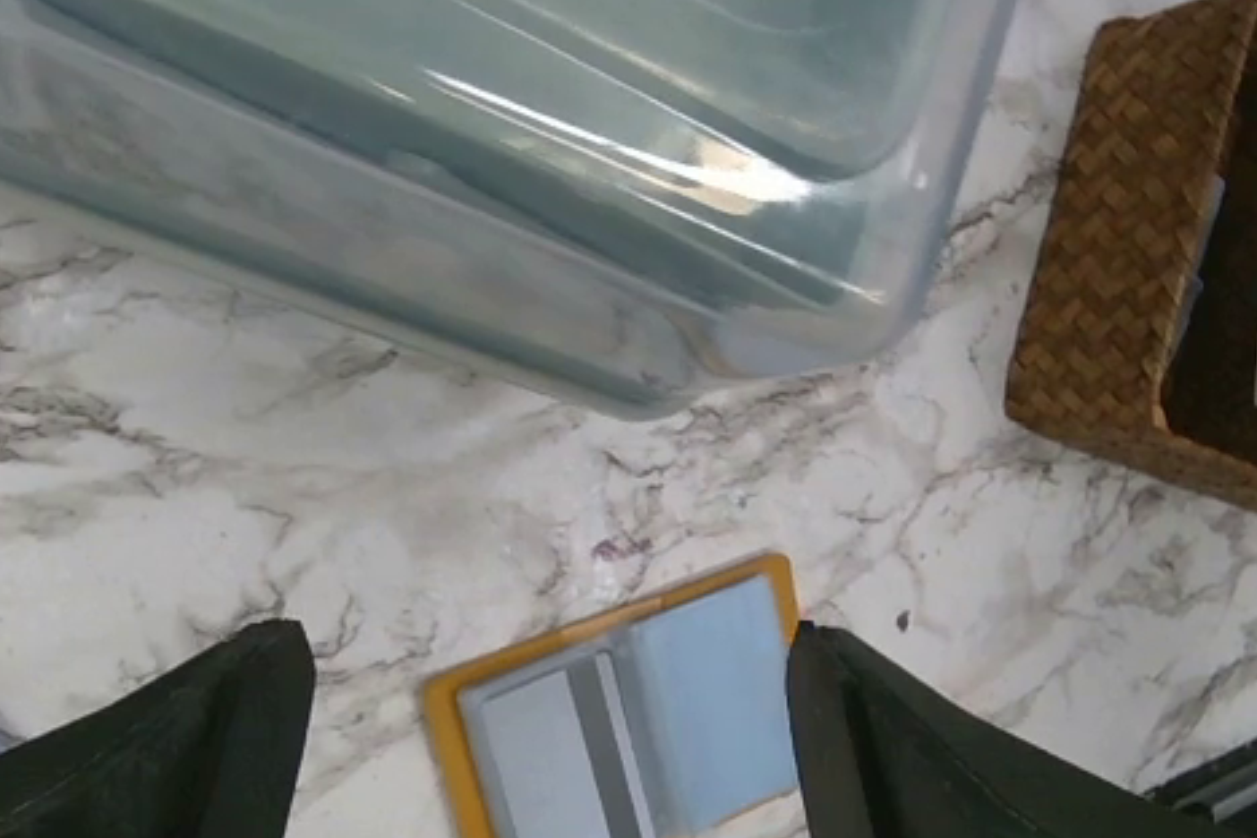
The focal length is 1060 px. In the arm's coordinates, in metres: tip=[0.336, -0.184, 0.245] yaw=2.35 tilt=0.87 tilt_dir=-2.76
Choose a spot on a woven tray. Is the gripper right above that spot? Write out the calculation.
Woven tray: at (1226, 84)
Going straight down, the gripper lands at: (287, 514)
Offset right in the picture ≈ 0.344 m
Offset up in the picture ≈ 0.163 m
Picture right, in the arm's axes = (cos(yaw), sin(yaw)) = (cos(2.35), sin(2.35)) = (-0.703, 0.711)
Picture up, in the arm's axes = (-sin(yaw), cos(yaw)) = (-0.711, -0.703)
Move = offset right × picture right + offset up × picture up = 0.344 × (-0.703, 0.711) + 0.163 × (-0.711, -0.703) = (-0.358, 0.130) m
Goal = tip + move = (0.336, -0.184) + (-0.358, 0.130) = (-0.022, -0.054) m
Length of the move = √((-0.358)² + 0.130²) = 0.381 m
Lined up (within 0.02 m)? 0.381 ≥ 0.02, so no
